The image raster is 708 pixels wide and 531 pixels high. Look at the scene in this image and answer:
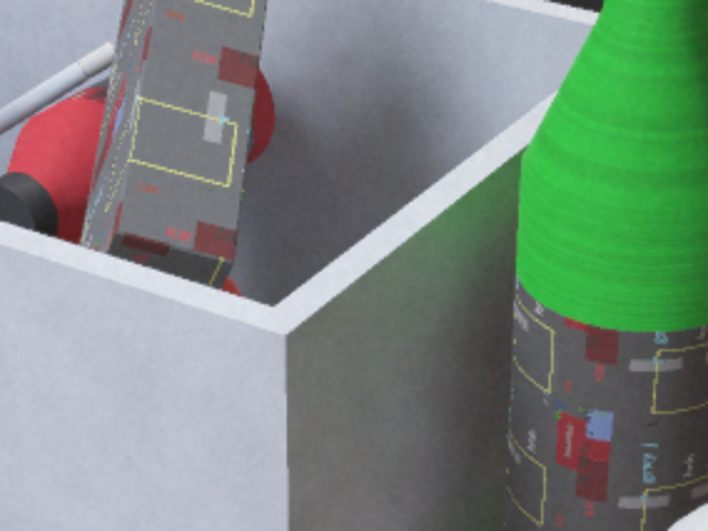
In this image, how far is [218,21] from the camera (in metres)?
0.73

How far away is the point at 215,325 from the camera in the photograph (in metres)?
0.62

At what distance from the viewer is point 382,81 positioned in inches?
34.33

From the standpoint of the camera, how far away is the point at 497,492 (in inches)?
30.59

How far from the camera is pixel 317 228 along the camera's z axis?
0.92 meters

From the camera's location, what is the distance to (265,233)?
0.94 m
